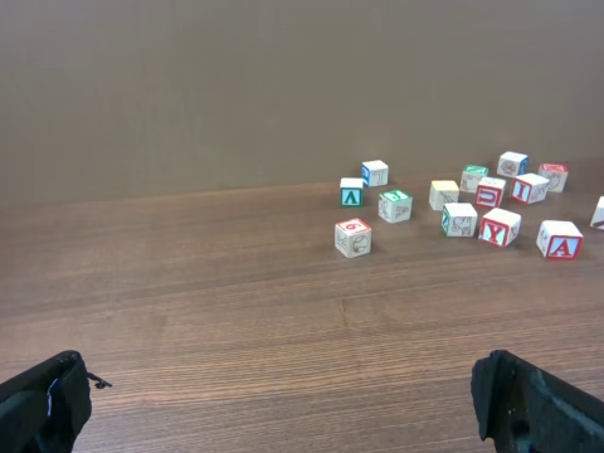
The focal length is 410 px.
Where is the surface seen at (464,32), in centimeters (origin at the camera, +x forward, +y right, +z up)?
(56.3, 22.2, 26.5)

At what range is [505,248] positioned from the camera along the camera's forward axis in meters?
0.459

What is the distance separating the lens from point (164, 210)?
1.893ft

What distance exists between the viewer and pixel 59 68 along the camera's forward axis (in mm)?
526

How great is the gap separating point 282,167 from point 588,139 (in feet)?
1.612

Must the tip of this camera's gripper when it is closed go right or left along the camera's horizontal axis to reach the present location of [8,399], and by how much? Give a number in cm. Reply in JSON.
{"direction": "left", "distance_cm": 4.6}

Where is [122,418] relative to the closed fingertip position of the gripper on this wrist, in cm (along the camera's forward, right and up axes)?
(19.1, -12.4, -10.3)

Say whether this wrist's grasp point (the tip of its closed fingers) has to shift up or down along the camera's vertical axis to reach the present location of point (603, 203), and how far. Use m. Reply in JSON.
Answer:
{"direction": "up", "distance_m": 0.061}

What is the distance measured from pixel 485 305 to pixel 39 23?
1.999 feet

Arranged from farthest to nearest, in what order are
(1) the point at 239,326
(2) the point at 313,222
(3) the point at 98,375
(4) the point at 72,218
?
(4) the point at 72,218, (2) the point at 313,222, (1) the point at 239,326, (3) the point at 98,375

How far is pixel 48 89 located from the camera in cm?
53.7

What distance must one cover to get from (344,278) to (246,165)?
0.911 ft

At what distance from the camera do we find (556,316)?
36.2cm

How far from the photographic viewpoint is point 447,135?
0.634 meters

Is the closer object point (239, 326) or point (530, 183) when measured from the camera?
point (239, 326)

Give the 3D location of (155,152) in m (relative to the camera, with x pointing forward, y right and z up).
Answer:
(0.595, -0.217, 0.109)

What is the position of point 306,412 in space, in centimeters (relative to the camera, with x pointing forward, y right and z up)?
(28.7, 0.3, -13.1)

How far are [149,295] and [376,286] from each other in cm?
22.9

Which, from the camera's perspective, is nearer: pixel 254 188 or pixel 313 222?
pixel 313 222

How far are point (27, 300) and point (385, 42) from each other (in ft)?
1.755

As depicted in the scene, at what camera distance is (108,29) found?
511 mm

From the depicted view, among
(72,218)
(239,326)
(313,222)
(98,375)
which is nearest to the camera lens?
(98,375)

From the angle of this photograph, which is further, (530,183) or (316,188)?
(316,188)

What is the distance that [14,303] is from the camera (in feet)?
1.325

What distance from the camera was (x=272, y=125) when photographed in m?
0.595

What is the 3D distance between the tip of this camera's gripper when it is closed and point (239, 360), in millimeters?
251

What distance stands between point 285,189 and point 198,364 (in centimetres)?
34.7
